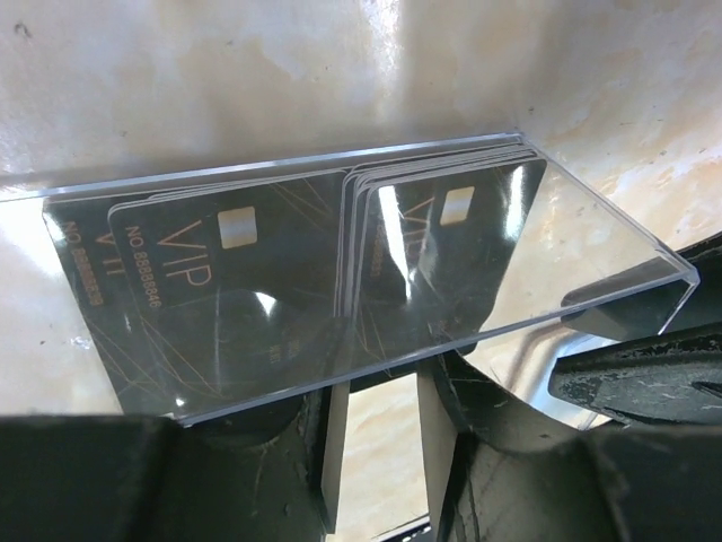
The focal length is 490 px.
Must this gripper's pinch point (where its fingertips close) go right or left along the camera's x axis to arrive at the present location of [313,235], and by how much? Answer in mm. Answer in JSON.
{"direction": "left", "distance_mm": 18}

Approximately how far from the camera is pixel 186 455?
0.039 meters

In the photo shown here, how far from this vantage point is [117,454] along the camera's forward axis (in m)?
0.033

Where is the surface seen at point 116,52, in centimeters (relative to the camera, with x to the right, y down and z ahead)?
(-4.4, -4.0, 9.0)

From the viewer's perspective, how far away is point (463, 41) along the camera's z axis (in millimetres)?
113

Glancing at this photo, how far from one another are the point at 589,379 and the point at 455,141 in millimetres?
71

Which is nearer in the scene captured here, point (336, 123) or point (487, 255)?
point (336, 123)

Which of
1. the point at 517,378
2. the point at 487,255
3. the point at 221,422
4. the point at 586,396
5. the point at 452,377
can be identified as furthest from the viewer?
the point at 517,378

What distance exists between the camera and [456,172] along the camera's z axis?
13.4 cm

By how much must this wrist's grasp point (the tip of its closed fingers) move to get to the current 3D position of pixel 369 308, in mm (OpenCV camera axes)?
(-3, -9, -9)

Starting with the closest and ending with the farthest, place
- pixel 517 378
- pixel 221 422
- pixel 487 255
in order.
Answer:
pixel 221 422, pixel 487 255, pixel 517 378

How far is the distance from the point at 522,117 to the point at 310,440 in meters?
0.105

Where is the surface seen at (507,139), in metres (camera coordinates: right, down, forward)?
(0.042, -0.038, 0.138)

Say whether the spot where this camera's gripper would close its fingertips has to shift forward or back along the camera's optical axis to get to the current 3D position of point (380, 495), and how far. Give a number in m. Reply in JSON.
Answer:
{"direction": "forward", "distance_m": 0.153}

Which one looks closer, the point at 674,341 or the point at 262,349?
the point at 674,341

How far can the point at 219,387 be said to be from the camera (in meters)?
0.140

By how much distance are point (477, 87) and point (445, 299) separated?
61mm

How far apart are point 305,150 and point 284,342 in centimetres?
5.3

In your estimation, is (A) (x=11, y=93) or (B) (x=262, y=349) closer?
(A) (x=11, y=93)

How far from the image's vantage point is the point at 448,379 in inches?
3.77

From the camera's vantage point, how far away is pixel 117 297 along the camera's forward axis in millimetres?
123

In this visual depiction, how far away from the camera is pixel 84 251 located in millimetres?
113

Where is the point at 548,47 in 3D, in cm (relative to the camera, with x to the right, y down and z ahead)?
(4.8, -5.7, 12.3)

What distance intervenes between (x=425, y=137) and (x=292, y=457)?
9.2 cm

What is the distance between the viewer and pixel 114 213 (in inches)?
4.32

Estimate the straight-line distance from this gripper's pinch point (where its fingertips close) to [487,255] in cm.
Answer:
4.2

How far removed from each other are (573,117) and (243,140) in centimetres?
9.7
